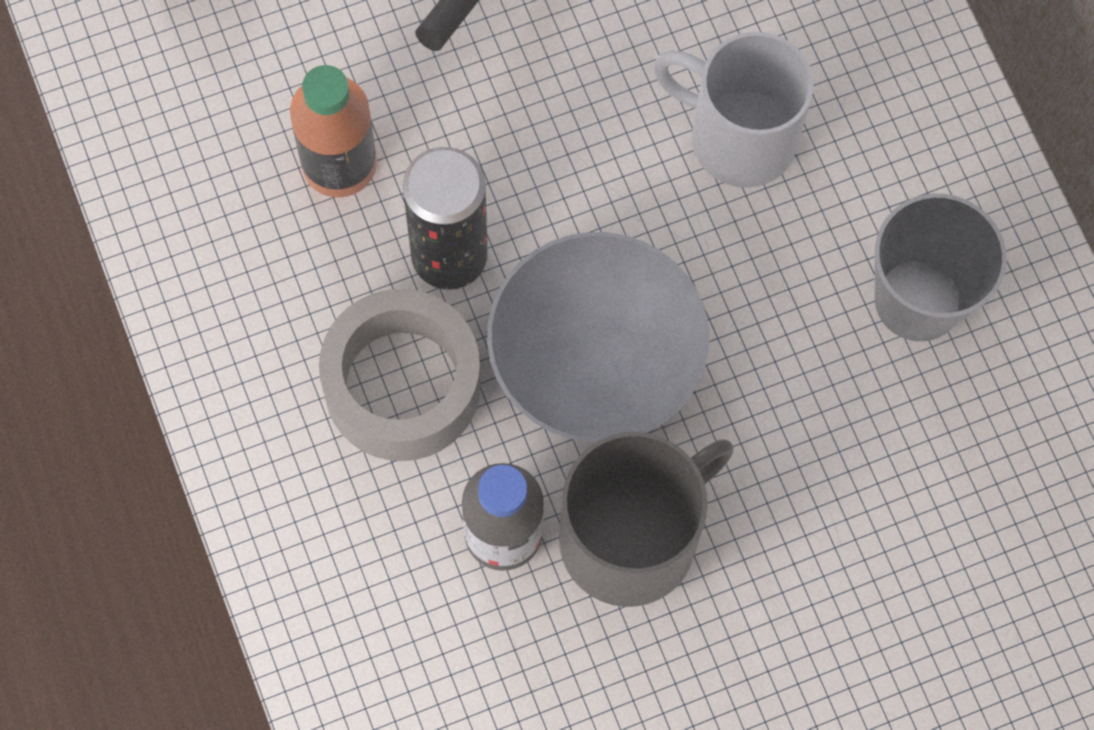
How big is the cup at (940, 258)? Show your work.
Physical size ≈ 9.6 cm
Edges: (940, 193), (940, 336)
Apparent size = 336 - 193 = 143 px
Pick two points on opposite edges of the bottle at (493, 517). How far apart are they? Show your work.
Physical size ≈ 5.1 cm
Edges: (462, 517), (543, 517)
Apparent size = 543 - 462 = 81 px
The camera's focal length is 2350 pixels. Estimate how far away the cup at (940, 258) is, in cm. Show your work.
Depth = focal length · physical size / apparent size = 2350 · 9.6 / 143 = 157.8 cm
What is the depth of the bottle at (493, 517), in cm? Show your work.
Depth = focal length · physical size / apparent size = 2350 · 5.1 / 81 = 148.0 cm
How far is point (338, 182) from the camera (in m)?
1.611
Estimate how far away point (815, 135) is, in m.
1.657
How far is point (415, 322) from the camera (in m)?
1.583
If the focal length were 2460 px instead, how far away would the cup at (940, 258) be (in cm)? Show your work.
Depth = focal length · physical size / apparent size = 2460 · 9.6 / 143 = 165.1 cm
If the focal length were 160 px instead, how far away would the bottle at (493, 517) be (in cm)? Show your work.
Depth = focal length · physical size / apparent size = 160 · 5.1 / 81 = 10.1 cm
